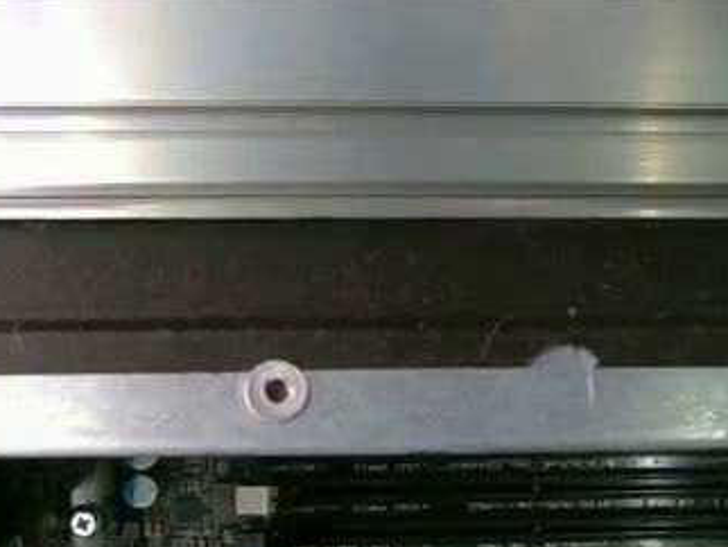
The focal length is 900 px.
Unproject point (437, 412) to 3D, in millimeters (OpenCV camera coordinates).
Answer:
(6, 11, 71)

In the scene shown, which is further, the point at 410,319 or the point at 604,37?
the point at 604,37

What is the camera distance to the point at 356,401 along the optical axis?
0.231 feet

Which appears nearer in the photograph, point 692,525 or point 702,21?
point 692,525

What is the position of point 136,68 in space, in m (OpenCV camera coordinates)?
(-0.062, -0.055, 0.244)

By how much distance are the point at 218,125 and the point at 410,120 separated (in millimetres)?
53

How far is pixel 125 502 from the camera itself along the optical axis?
21.2 cm

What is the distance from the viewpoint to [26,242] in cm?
6.8

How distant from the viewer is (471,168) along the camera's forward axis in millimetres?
252

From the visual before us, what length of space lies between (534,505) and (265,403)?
164 mm

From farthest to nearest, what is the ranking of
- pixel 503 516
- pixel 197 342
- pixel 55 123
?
pixel 55 123 > pixel 503 516 > pixel 197 342

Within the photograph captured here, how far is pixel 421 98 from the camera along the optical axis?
9.84 inches

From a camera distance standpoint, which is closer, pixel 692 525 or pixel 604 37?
pixel 692 525

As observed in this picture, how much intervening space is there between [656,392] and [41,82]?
8.33 inches

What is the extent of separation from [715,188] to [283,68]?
125 millimetres

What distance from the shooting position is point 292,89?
247mm

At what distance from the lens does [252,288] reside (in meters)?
0.069

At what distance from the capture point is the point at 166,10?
0.805ft

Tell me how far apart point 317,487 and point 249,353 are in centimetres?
15.0

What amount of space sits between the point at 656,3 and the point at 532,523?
147 millimetres

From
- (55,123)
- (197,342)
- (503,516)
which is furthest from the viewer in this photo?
(55,123)

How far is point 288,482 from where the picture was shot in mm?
212

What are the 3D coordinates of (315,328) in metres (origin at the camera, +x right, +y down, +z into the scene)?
(-0.004, 0.004, 0.070)
